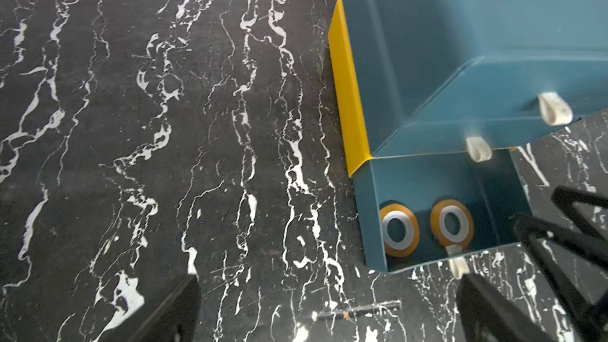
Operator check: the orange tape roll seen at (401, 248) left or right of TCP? Right
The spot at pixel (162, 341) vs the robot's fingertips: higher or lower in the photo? Lower
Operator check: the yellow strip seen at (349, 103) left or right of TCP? Right
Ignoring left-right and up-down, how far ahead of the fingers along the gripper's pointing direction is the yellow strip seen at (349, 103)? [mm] Roughly 233 mm
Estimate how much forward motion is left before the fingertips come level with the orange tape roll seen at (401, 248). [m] Roughly 0.159 m
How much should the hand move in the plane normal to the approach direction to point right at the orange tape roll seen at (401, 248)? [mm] Right: 79 mm, down: 161 mm
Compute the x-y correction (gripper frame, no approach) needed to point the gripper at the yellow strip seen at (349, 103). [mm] Right: 21 mm, down: 26 mm
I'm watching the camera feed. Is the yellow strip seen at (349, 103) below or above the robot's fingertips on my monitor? Above
